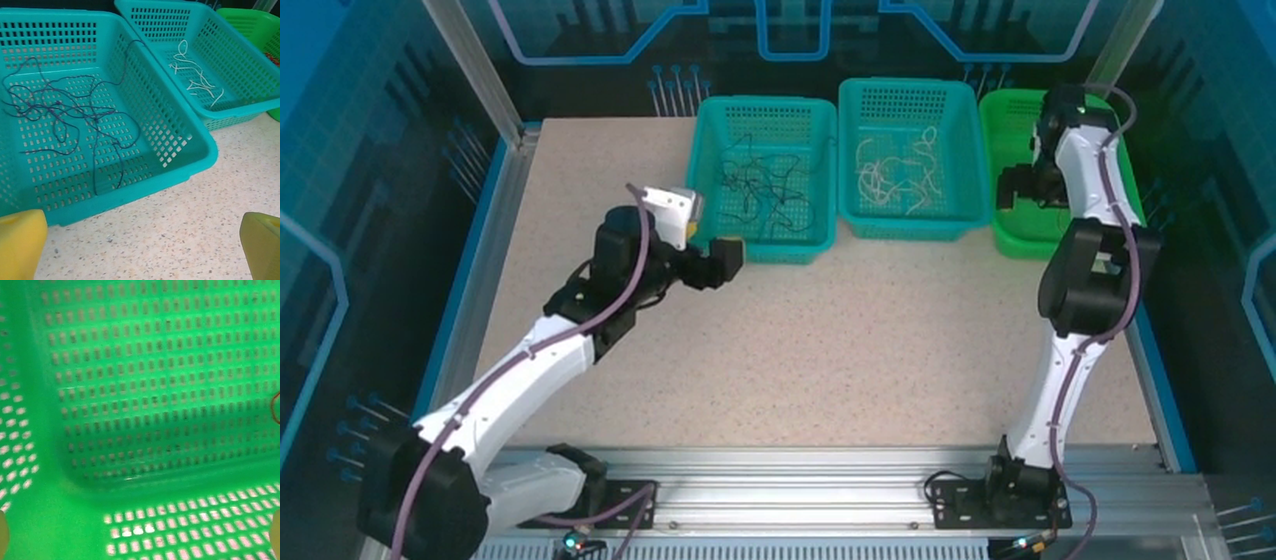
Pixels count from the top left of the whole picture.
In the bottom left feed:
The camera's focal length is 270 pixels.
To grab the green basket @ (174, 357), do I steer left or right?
Right.

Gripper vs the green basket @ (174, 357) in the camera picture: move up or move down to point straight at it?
Up.

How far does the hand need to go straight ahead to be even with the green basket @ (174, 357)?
About 5.1 inches.

